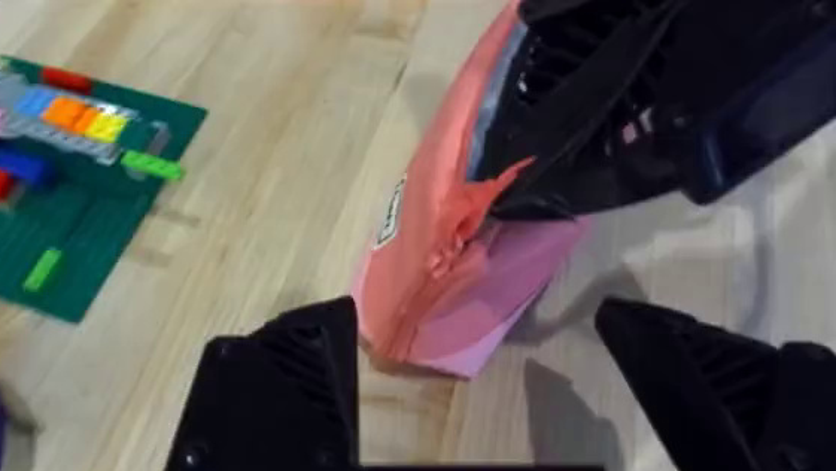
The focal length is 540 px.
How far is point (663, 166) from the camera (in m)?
0.145
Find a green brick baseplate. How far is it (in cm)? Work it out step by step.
Location: (46, 266)
Edges: (28, 291), (58, 248)
Apparent size = sqrt((58 - 28)^2 + (291 - 248)^2) = 52 px
True size ≈ 2.7 cm
Depth = focal length * true size / apparent size = 540 * 2.7 / 52 = 28.0 cm
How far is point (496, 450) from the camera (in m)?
0.265
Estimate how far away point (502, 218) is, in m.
0.184
